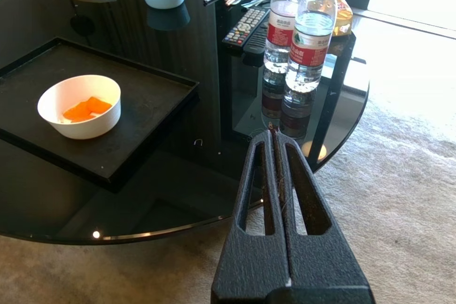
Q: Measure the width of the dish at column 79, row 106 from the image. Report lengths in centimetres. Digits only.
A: 12.4
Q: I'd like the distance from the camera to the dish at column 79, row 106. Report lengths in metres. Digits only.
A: 0.512
